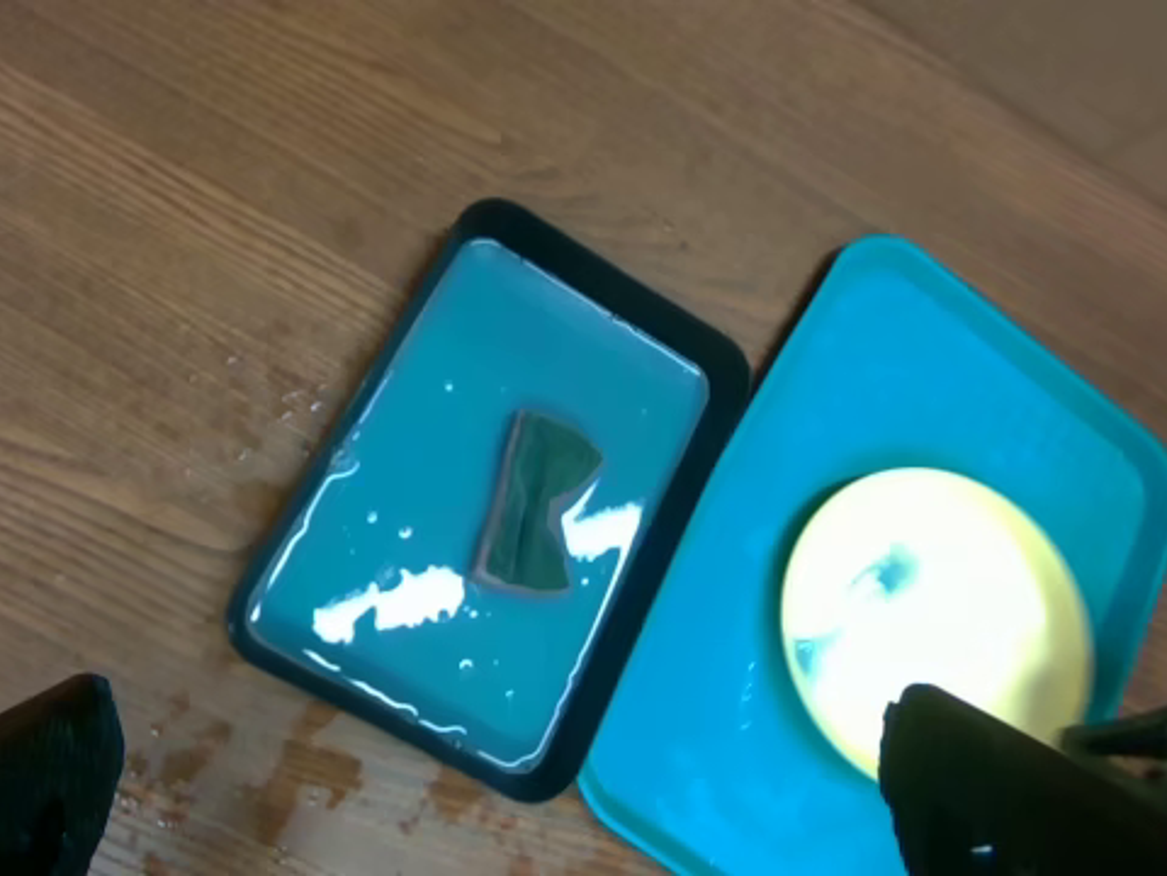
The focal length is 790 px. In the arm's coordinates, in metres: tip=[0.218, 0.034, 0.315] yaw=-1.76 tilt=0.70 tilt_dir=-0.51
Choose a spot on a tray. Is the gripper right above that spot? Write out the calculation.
Tray: pixel (745, 728)
Going straight down, the gripper lands at: (333, 629)
Gap right in the picture ≈ 0.229 m
Gap up in the picture ≈ -0.055 m
Picture right, in the arm's axes = (cos(yaw), sin(yaw)) = (cos(-1.76), sin(-1.76)) = (-0.188, -0.982)
Picture up, in the arm's axes = (-sin(yaw), cos(yaw)) = (0.982, -0.188)
Move = gap right * picture right + gap up * picture up = 0.229 * (-0.188, -0.982) + (-0.055) * (0.982, -0.188) = (-0.097, -0.215) m
Goal = tip + move = (0.218, 0.034) + (-0.097, -0.215) = (0.121, -0.181) m
Distance to move = sqrt((-0.097)^2 + (-0.215)^2) = 0.236 m
Lined up (within 0.02 m)? 0.236 >= 0.02, so no
